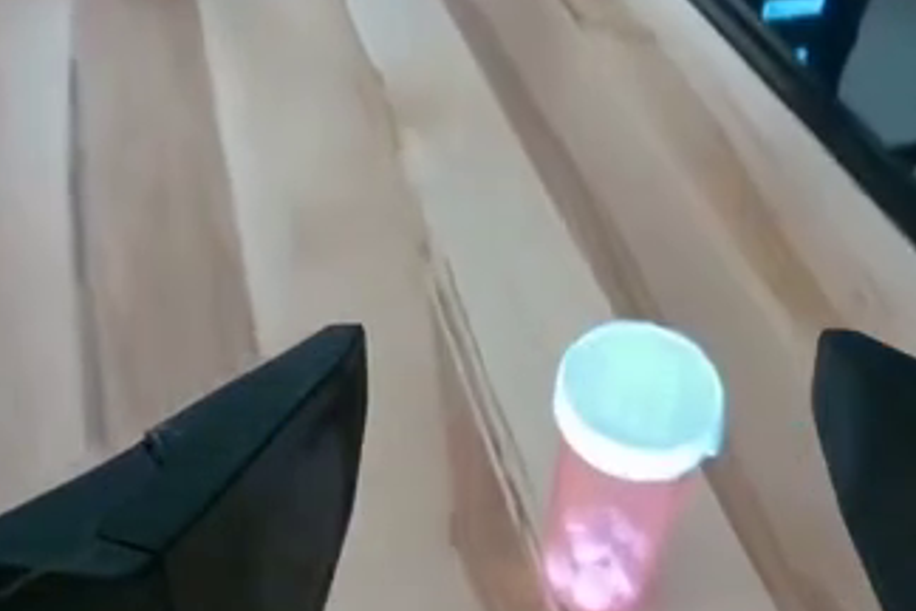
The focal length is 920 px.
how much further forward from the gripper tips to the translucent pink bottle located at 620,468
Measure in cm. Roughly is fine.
About 2 cm

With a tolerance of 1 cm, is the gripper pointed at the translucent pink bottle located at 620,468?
No

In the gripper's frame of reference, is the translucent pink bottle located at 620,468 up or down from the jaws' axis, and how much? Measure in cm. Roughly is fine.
3 cm down

